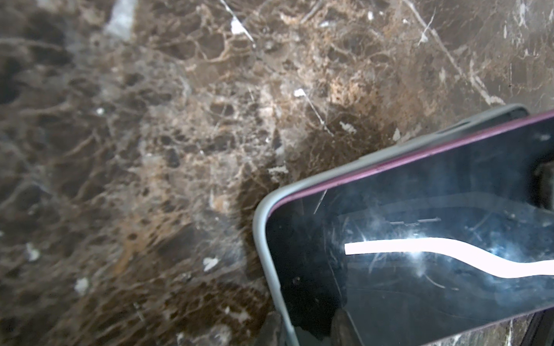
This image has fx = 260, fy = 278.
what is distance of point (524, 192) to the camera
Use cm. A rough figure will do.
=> ~9 cm
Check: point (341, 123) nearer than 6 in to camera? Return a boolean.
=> True
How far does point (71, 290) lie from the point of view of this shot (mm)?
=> ~75 mm
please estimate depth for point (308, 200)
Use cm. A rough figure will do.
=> ~9 cm
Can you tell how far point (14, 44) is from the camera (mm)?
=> ~72 mm
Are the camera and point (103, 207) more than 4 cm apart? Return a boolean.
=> True
